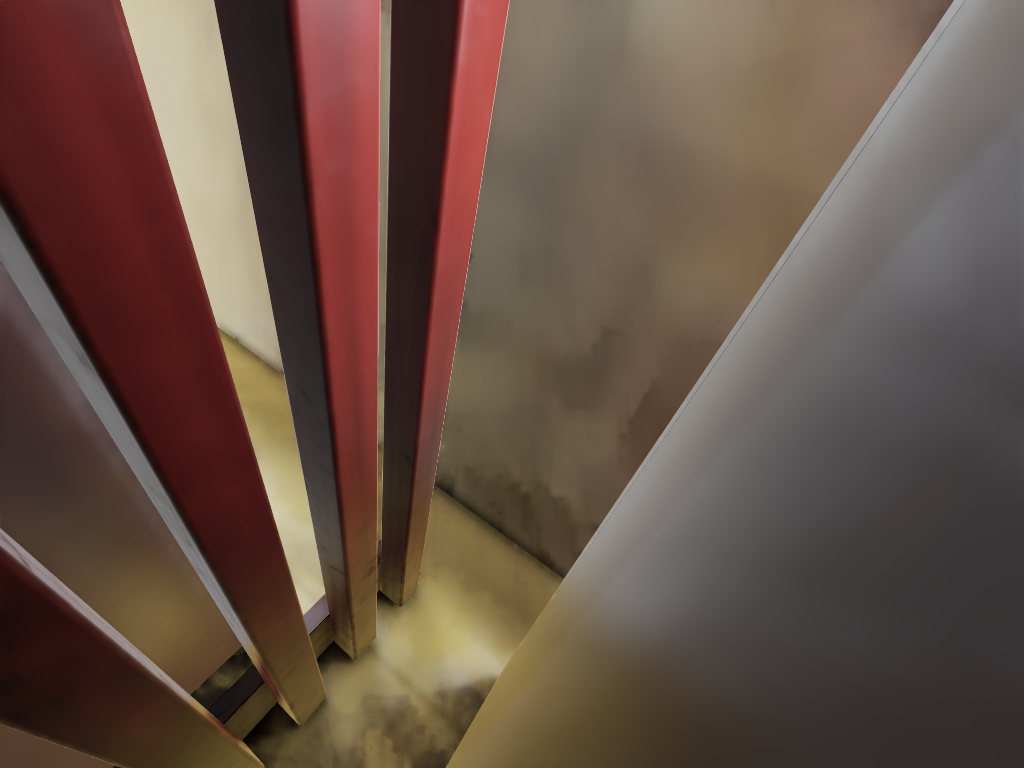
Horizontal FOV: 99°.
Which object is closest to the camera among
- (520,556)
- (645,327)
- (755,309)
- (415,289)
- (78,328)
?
(78,328)

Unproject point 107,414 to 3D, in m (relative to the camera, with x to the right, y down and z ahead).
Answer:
(-0.167, 0.013, 0.180)

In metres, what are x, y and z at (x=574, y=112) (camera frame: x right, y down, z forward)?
(0.055, -0.240, 0.386)

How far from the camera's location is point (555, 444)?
23.97 inches

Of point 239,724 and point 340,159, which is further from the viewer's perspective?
point 239,724

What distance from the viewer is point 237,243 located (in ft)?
2.632

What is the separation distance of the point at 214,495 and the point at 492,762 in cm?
18.0

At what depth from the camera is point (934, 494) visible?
0.024 meters

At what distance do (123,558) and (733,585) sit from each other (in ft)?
1.366

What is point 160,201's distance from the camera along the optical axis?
0.138m

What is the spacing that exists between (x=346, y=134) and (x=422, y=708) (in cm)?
68.4

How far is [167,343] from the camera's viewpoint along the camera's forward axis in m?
0.163

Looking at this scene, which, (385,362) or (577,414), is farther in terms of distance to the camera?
(577,414)

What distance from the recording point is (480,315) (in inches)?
22.26

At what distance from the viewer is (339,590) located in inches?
18.44

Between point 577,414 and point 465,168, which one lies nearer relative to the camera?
point 465,168

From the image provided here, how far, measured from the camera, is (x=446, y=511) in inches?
31.98

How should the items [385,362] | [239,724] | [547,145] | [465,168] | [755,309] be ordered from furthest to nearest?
[239,724], [547,145], [385,362], [465,168], [755,309]

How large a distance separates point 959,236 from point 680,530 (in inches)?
2.18

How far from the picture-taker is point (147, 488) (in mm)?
226

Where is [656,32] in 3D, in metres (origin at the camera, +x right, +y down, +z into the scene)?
(0.109, -0.264, 0.328)

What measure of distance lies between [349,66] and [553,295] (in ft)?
1.121

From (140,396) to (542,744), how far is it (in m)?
0.179
